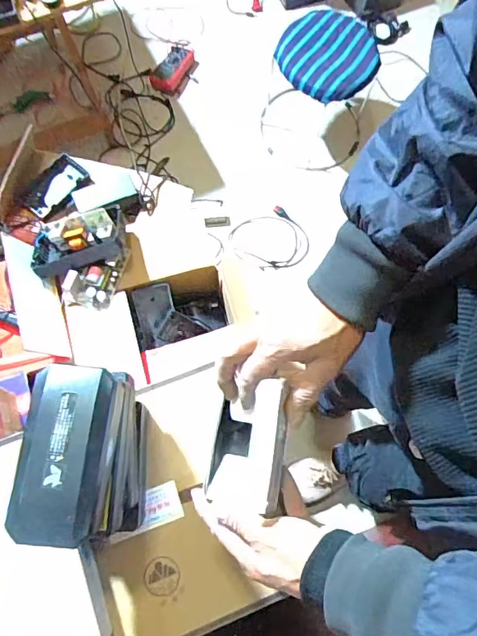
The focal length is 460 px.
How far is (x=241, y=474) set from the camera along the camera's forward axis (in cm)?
43.4

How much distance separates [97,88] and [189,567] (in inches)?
53.36

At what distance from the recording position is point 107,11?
5.120ft

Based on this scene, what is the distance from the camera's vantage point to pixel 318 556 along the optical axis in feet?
1.19

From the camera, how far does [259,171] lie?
1.53 meters

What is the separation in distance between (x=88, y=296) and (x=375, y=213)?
2.700ft

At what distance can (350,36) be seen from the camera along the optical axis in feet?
4.29

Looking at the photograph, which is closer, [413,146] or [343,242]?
[413,146]

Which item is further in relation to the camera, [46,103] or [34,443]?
[46,103]

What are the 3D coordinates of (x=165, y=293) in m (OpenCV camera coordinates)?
(-0.177, -0.059, 1.127)

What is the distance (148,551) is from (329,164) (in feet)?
4.30

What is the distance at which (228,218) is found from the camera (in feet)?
4.75

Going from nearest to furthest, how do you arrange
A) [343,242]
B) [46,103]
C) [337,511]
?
[343,242] → [337,511] → [46,103]

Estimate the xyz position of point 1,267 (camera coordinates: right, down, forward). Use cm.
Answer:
(-53.8, -11.4, 104.6)

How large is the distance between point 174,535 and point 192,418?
15.9 centimetres

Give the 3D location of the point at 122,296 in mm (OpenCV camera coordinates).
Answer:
(-271, -51, 1078)

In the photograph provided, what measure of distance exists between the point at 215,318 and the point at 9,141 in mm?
864

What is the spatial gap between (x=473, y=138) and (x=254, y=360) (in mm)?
241

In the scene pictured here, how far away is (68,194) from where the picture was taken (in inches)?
43.52

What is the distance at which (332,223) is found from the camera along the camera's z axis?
1.47 metres

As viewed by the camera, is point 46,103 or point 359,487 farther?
point 46,103

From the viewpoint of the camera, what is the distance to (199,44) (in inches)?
63.62

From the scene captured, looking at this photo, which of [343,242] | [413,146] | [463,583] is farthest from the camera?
[343,242]
